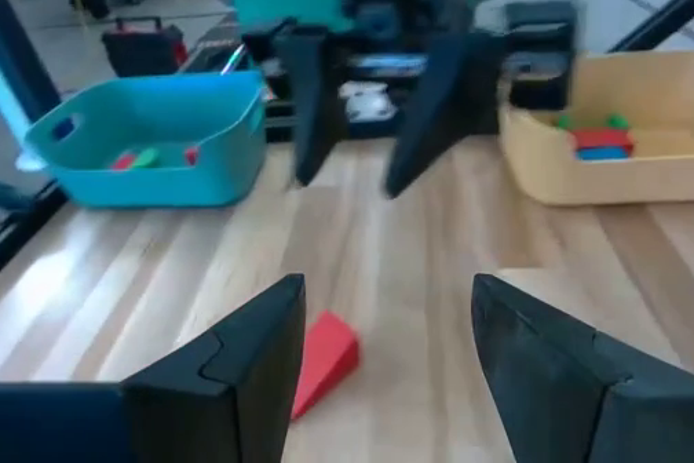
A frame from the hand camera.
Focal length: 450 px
Operator: Give the end-effector-frame move to the red block at (x=329, y=360), all three parts.
Robot: Left: 2.4 cm, then down: 11.1 cm, then forward: 12.0 cm
